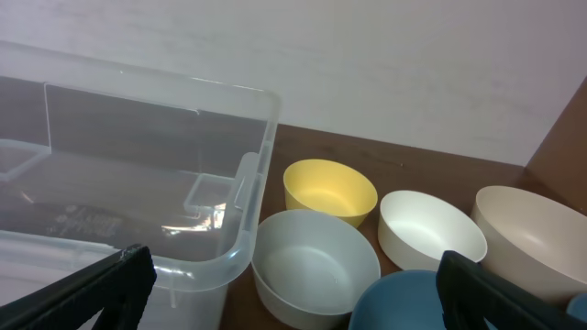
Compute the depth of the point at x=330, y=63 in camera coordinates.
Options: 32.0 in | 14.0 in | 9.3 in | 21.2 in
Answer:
21.2 in
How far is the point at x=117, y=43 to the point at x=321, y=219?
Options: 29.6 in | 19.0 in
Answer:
19.0 in
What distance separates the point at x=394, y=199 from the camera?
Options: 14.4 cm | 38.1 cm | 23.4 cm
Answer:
38.1 cm
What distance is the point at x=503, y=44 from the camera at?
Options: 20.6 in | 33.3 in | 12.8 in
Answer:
20.6 in
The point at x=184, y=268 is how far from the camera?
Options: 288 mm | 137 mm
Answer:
137 mm
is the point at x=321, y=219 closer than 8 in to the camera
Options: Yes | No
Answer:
No
